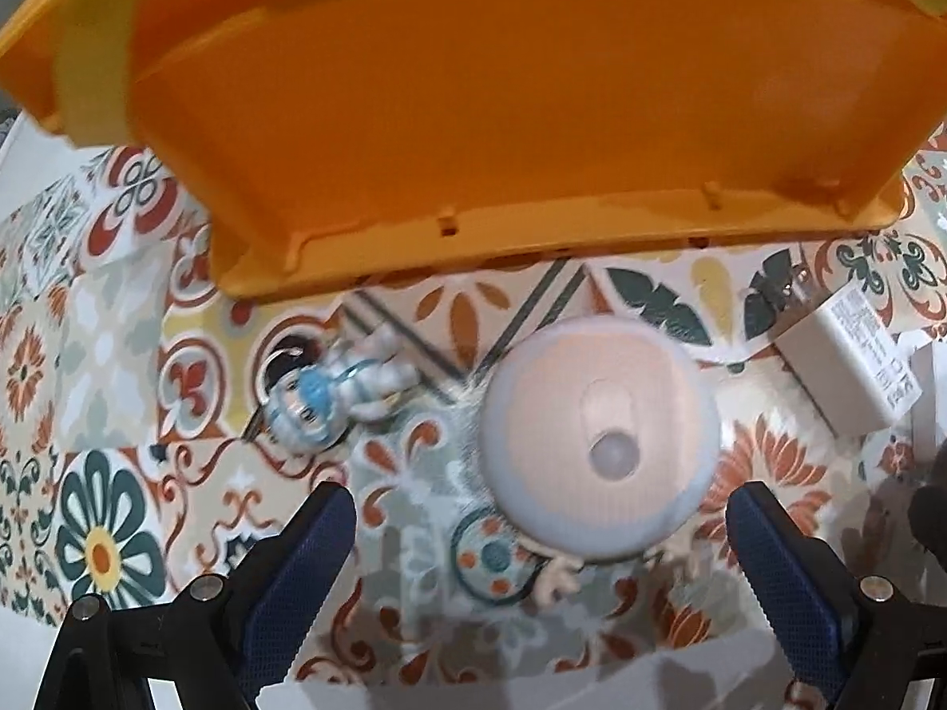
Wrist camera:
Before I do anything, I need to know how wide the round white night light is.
2.7 inches
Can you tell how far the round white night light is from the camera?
4.9 inches
